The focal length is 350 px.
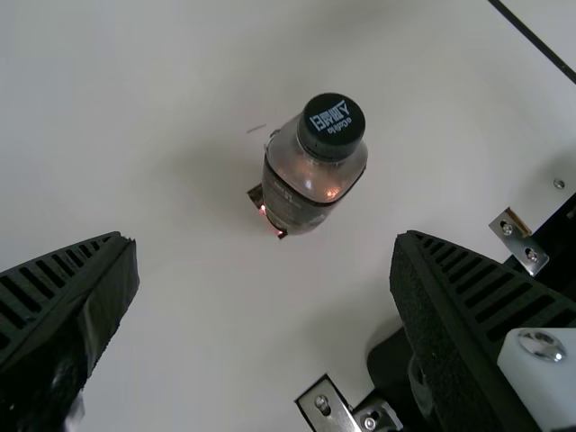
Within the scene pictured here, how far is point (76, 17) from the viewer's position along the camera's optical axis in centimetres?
39.1

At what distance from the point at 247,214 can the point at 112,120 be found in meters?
0.173

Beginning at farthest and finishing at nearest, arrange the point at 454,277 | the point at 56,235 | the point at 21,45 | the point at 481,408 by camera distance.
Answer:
the point at 21,45 > the point at 56,235 > the point at 454,277 > the point at 481,408

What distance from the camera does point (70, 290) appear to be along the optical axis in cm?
8.5

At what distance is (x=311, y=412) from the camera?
0.999ft

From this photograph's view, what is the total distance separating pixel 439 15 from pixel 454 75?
0.310 feet

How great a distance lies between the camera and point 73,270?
0.303ft

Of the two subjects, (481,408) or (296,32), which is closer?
(481,408)

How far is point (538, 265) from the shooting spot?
1.248 feet

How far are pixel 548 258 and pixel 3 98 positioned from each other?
23.68 inches

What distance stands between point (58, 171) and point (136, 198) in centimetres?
8.0

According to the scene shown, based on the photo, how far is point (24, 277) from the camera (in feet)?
0.281

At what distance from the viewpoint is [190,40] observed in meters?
0.403

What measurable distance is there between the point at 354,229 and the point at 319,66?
20.2 cm

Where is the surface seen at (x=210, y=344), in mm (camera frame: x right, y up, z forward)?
(-70, -120, 313)

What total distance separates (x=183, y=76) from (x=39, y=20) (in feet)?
0.555

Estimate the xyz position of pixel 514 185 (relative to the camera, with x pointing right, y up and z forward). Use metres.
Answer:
(0.264, 0.029, 0.405)

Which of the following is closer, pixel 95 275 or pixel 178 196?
pixel 95 275

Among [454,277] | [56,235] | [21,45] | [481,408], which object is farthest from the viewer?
[21,45]

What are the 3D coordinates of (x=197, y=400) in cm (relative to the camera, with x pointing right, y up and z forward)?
(-7.8, -16.3, 29.8)

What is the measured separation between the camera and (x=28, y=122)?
34.9cm

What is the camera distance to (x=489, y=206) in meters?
0.393

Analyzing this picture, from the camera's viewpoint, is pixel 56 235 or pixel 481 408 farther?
pixel 56 235
